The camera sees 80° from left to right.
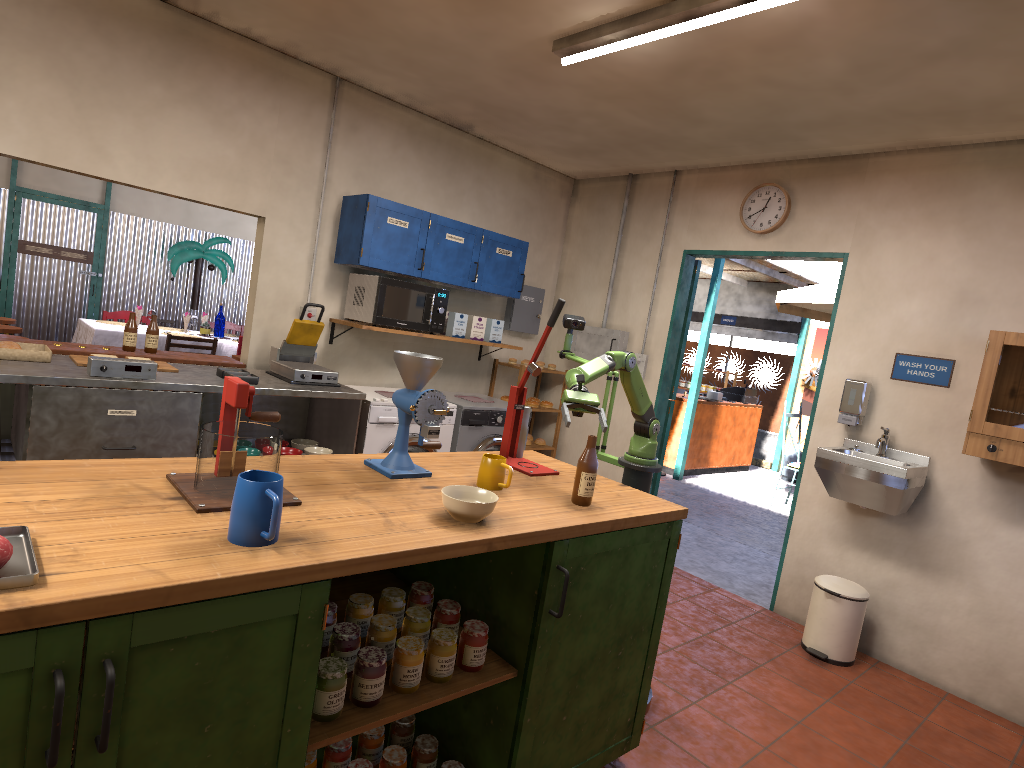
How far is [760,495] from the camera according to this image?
22.168 feet

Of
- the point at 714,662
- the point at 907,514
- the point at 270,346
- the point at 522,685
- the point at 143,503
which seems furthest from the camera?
the point at 270,346

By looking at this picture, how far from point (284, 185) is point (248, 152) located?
24.0 cm

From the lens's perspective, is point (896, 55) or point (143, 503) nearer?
point (143, 503)

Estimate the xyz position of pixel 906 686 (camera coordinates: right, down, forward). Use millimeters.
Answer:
(1878, 1440, 2909)

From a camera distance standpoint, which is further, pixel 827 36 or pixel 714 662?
pixel 714 662

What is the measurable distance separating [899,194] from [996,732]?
8.383 ft

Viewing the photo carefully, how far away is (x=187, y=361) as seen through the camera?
3.245 metres

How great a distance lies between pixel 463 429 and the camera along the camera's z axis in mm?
3798

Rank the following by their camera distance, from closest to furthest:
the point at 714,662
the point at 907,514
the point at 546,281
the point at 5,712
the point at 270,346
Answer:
the point at 5,712 < the point at 714,662 < the point at 907,514 < the point at 270,346 < the point at 546,281

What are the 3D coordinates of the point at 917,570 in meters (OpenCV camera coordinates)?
(2.017, 0.928, 3.039)

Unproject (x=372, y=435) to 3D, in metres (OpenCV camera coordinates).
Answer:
(-0.775, 0.286, 3.395)

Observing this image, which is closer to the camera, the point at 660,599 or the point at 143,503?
the point at 143,503

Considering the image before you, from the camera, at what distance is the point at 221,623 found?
3.293 ft

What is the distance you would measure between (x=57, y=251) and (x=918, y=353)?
793.1 cm

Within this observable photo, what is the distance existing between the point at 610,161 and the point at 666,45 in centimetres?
173.4

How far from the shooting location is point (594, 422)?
15.086 feet

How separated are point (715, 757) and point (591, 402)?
4.510ft

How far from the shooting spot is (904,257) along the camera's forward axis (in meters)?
3.162

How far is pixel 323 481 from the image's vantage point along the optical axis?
1.584m

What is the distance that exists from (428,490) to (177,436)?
5.284ft

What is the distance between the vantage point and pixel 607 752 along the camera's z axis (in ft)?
6.187

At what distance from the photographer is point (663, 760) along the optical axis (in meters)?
2.092
